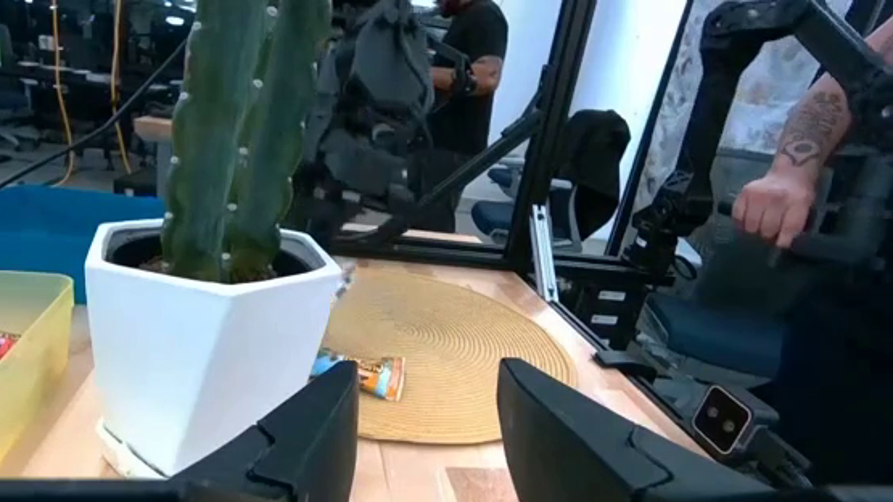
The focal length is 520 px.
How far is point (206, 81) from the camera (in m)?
0.247
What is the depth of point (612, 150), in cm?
252.7
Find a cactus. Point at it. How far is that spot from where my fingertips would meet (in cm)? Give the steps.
Where the fingertips would meet: at (433, 385), depth ≈ 11.0 cm
Cactus: at (255, 37), depth ≈ 24.3 cm
Forward = object depth - fingertip depth = 24.3 - 11.0 = 13.3 cm
Right of the fingertips ≈ -7.1 cm
Down from the fingertips ≈ -13.9 cm
Straight-line distance = √(forward² + right² + down²) = √(13.3² + (-7.1)² + (-13.9)²) = 20.5 cm
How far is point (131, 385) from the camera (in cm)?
29.3
